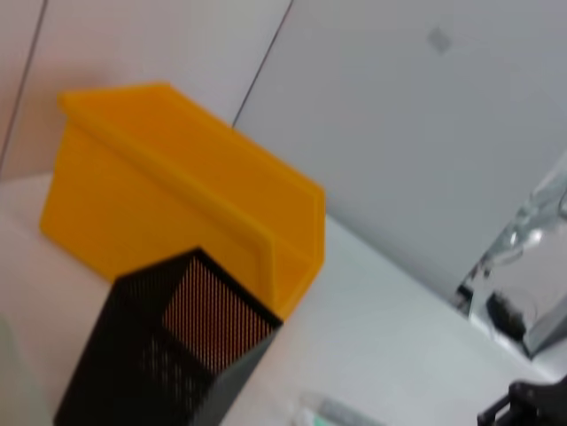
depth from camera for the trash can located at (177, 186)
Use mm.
around 371 millimeters
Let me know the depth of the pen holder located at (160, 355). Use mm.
around 262 millimeters
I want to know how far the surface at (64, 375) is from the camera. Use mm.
around 344 millimeters
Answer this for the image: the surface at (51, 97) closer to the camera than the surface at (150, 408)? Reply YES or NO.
NO
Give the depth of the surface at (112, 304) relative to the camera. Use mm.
around 270 millimeters
